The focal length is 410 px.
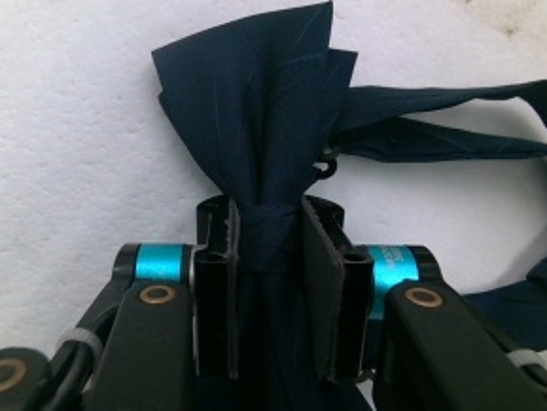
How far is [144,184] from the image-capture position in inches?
4.52

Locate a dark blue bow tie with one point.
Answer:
[271, 144]

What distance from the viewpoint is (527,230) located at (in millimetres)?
125

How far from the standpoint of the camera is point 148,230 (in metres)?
0.114

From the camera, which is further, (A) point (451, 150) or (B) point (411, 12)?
(B) point (411, 12)

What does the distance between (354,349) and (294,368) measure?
14mm

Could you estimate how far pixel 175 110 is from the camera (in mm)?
92

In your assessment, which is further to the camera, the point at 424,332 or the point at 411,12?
the point at 411,12

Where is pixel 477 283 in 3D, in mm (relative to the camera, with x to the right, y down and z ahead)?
(57, 22, 122)

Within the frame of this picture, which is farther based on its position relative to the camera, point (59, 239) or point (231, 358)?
point (59, 239)

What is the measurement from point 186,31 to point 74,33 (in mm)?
34

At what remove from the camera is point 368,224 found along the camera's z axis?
0.120m

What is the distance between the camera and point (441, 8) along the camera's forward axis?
13.0 centimetres

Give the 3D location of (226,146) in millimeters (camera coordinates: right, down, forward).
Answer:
(-10, -13, 88)

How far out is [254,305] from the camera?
8.6cm

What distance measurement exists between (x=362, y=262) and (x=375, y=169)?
5.2 cm

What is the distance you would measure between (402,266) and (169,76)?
6.4 centimetres

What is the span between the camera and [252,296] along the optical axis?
0.281 ft
